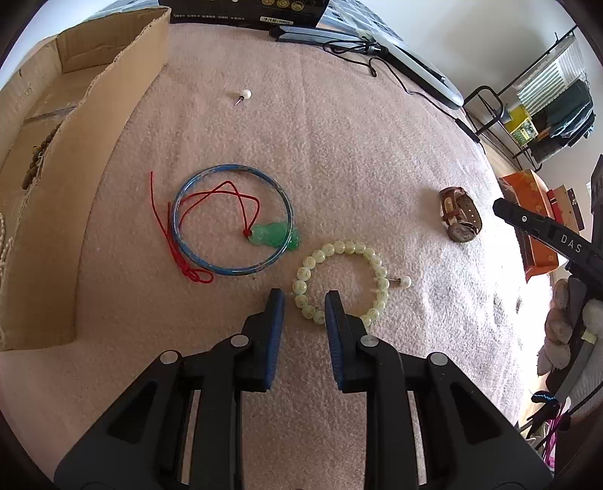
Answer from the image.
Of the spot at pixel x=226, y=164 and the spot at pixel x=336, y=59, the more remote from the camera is the spot at pixel x=336, y=59.
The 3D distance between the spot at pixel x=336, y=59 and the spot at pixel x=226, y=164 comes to 9.7 inches.
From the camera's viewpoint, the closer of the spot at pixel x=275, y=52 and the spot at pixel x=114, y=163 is the spot at pixel x=114, y=163.
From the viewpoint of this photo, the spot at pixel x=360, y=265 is 5.8 inches away.
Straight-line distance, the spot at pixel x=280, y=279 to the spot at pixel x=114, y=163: 5.2 inches.
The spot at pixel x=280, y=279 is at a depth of 5.0 inches.
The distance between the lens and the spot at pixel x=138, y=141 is 4.7 inches.
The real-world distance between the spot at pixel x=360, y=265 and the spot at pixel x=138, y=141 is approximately 6.8 inches.
